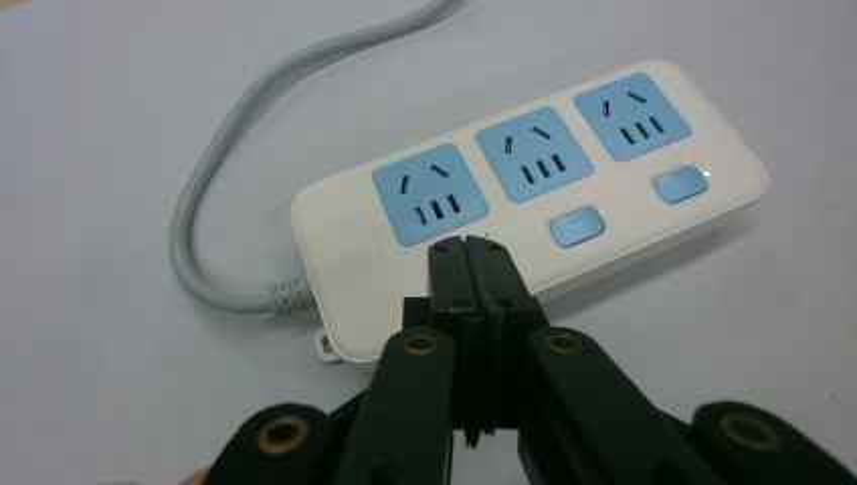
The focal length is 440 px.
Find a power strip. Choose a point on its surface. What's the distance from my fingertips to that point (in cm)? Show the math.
Where the fingertips would meet: at (466, 272), depth ≈ 11.4 cm
Power strip: at (597, 176), depth ≈ 15.8 cm
Ahead = object depth - fingertip depth = 15.8 - 11.4 = 4.4 cm
Right of the fingertips ≈ 5.1 cm
Down from the fingertips ≈ -3.1 cm
Total distance = sqrt(ahead^2 + right^2 + down^2) = sqrt(4.4^2 + 5.1^2 + (-3.1)^2) = 7.4 cm
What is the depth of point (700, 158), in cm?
16.0
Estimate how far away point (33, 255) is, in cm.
19.1
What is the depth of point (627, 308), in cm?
16.9
